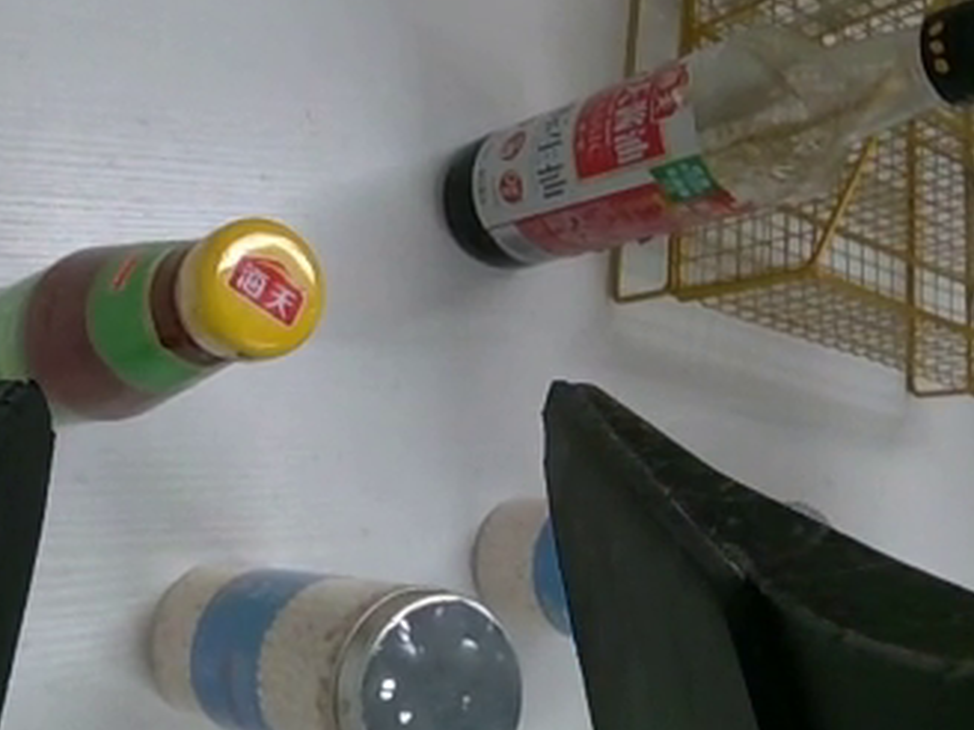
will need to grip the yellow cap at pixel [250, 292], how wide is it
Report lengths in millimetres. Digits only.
34
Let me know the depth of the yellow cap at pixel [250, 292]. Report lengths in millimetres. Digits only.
265
